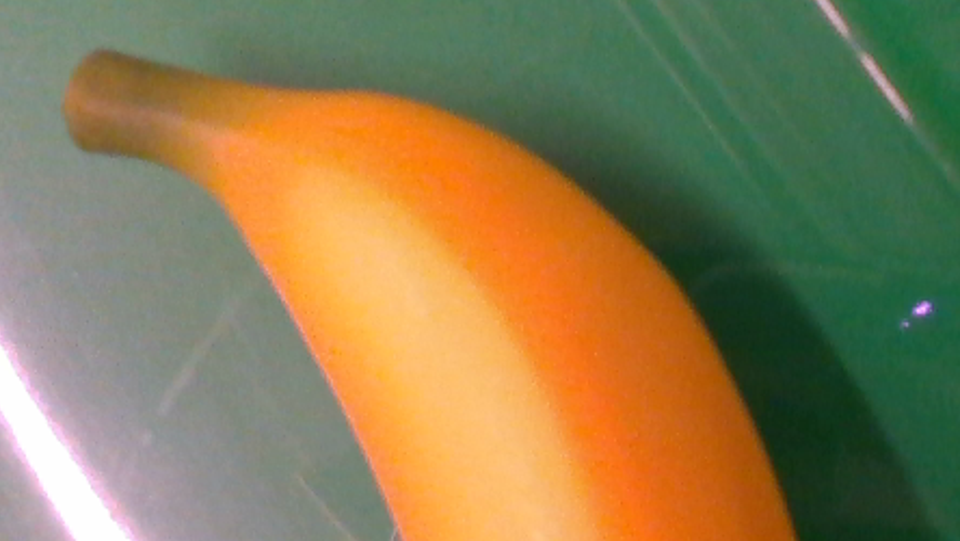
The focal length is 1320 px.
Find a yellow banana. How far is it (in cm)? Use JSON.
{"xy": [548, 416], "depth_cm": 11.6}
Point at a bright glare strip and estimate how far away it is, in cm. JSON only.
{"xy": [83, 509], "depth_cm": 15.5}
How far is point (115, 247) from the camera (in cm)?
15.4
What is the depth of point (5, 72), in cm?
15.4
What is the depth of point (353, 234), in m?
0.12
